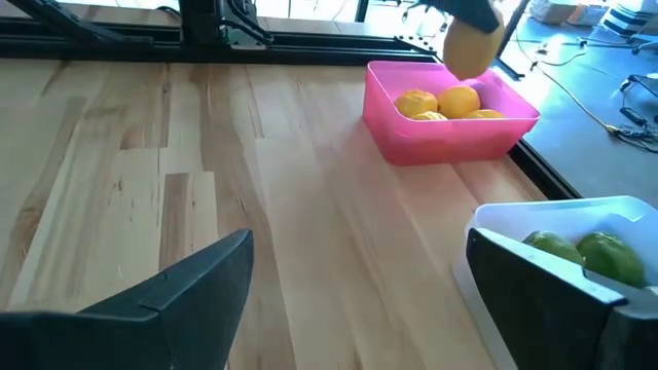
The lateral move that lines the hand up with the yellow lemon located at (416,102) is 8.6 centimeters right.
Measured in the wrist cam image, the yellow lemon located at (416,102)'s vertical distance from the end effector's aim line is 0.9 centimeters up.
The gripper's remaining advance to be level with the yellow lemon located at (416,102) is 31.4 centimeters.
